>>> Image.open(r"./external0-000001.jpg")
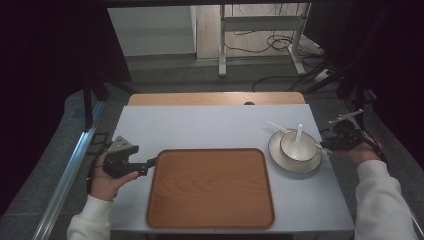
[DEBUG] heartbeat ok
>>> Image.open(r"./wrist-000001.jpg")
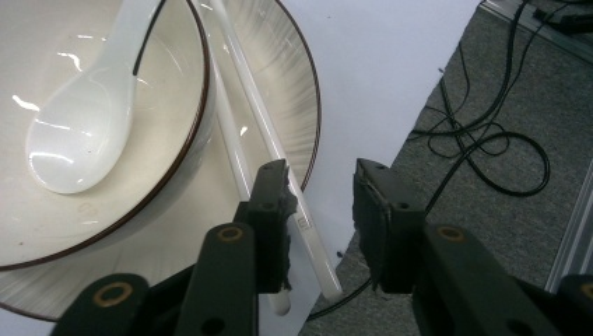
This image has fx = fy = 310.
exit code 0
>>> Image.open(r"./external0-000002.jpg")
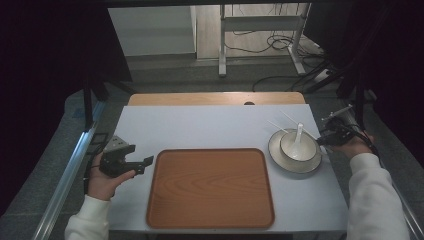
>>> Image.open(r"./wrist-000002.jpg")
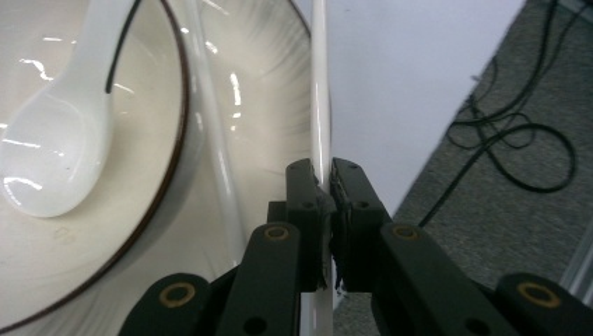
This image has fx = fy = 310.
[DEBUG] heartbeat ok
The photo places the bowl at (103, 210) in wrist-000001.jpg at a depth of 132 mm.
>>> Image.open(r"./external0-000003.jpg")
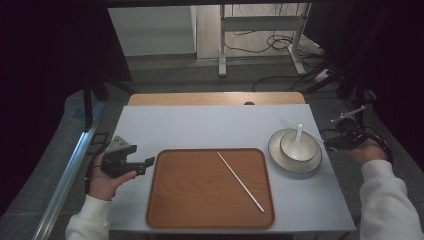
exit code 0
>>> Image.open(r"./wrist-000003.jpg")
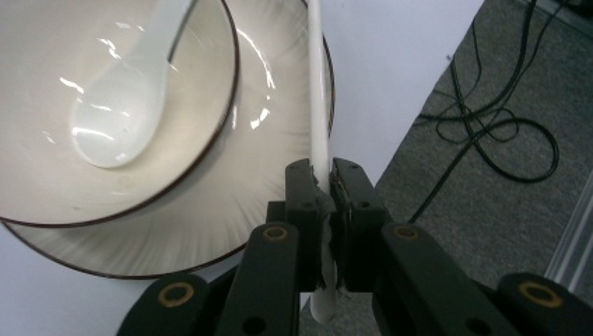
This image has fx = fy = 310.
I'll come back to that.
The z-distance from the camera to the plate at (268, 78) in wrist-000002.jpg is 141 mm.
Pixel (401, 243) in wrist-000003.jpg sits 67 mm from the camera.
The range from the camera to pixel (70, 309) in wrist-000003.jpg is 162 mm.
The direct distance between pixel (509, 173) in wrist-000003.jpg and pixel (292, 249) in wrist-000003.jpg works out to 1003 mm.
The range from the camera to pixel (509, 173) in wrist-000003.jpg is 861 mm.
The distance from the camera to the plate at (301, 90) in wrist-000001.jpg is 149 mm.
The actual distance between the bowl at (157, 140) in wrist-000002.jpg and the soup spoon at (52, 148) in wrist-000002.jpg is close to 37 mm.
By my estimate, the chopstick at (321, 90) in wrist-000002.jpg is 107 mm from the camera.
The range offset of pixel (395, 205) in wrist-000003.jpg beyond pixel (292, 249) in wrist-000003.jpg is 767 mm.
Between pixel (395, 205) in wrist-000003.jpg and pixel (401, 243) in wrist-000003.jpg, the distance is 809 mm.
